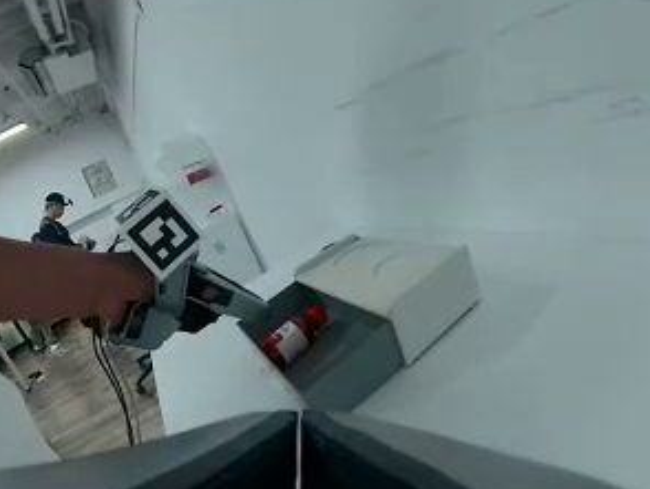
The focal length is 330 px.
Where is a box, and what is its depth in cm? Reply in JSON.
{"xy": [394, 297], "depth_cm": 31.7}
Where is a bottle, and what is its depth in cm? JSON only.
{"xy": [295, 333], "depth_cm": 40.2}
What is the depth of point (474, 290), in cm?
35.6
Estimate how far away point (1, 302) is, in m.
0.232
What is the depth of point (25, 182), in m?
3.803
